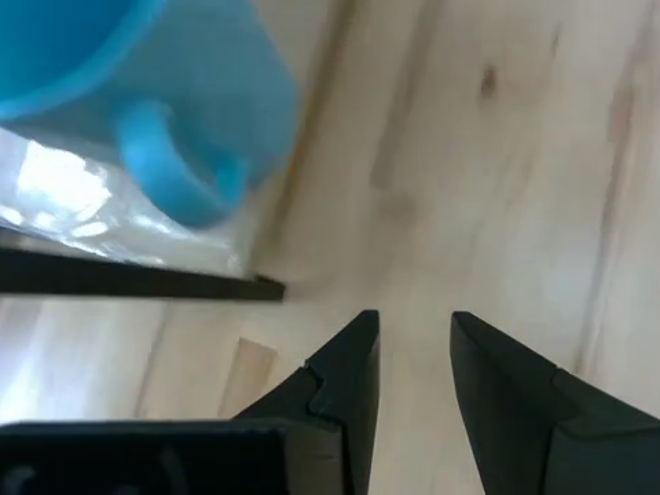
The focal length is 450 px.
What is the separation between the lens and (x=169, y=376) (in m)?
0.252

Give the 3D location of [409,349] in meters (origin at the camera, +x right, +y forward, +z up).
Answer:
(0.039, 0.216, -0.050)

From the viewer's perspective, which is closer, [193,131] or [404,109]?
[193,131]

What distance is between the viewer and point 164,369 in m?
0.254

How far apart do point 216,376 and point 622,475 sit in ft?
0.744

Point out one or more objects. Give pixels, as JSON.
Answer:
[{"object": "light blue mug", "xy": [68, 69]}]

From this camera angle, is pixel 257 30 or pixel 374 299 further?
pixel 374 299

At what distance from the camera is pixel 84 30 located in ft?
0.564

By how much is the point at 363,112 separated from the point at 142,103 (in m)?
0.143

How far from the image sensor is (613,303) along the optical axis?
0.190m

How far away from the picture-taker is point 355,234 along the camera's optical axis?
234 millimetres

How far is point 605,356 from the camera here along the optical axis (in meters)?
0.188

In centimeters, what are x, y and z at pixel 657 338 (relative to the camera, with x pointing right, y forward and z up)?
(14.6, 18.3, -4.1)

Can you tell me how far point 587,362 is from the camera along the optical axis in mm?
190

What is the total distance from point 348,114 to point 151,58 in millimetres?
142

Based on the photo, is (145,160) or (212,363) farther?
(212,363)

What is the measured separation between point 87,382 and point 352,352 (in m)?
0.242

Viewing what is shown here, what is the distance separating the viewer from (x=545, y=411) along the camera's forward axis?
0.058 m
